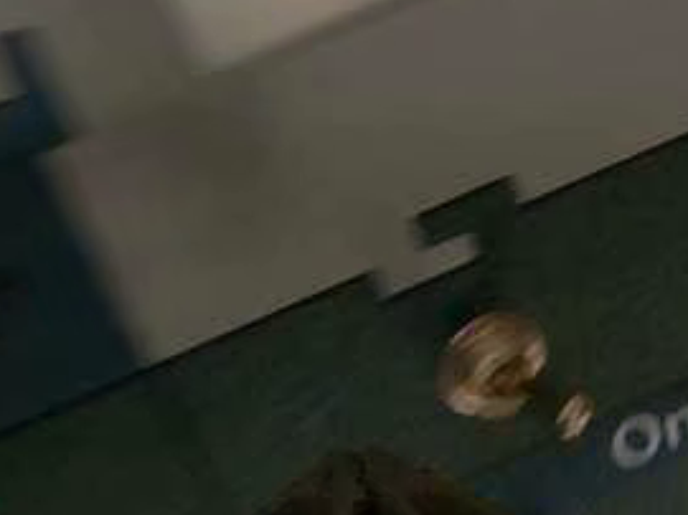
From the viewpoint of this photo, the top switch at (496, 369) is 18.0 centimeters away.
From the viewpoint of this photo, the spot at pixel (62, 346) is 16.4 centimeters away.
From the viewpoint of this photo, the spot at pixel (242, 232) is 16.5 centimeters away.
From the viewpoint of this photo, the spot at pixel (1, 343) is 16.2 centimeters away.
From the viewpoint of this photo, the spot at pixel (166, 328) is 16.7 centimeters away.
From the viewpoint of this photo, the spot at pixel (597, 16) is 16.6 centimeters away.
